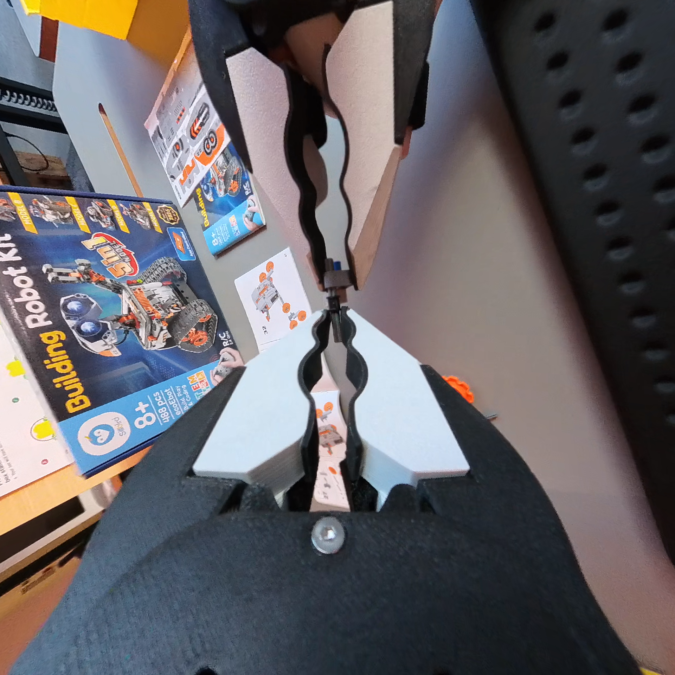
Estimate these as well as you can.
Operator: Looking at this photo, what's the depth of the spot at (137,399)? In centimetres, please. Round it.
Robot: 34cm
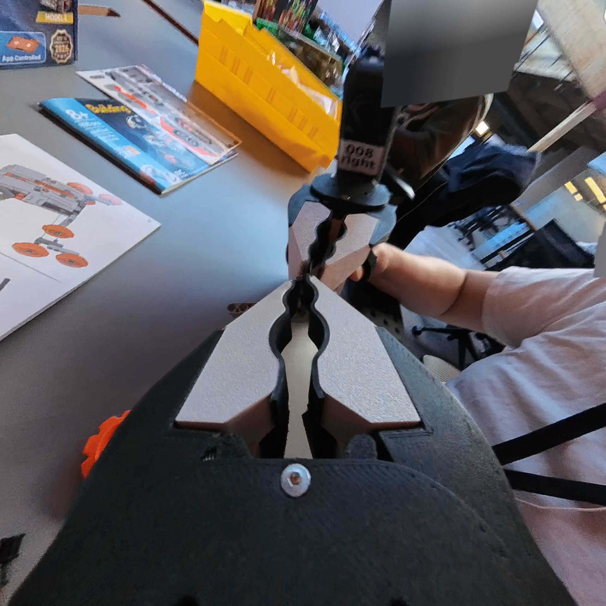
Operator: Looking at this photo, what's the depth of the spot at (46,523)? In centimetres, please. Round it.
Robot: 12cm
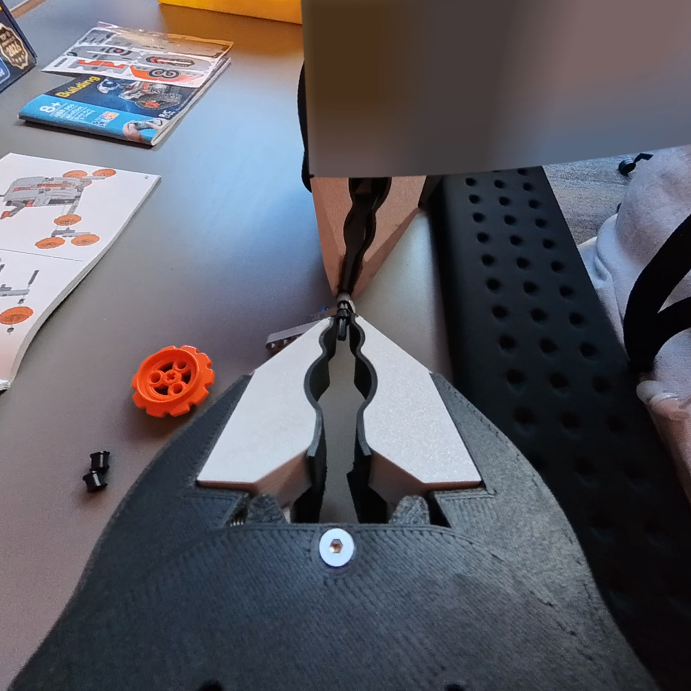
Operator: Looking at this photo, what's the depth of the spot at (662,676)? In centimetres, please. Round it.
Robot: 10cm
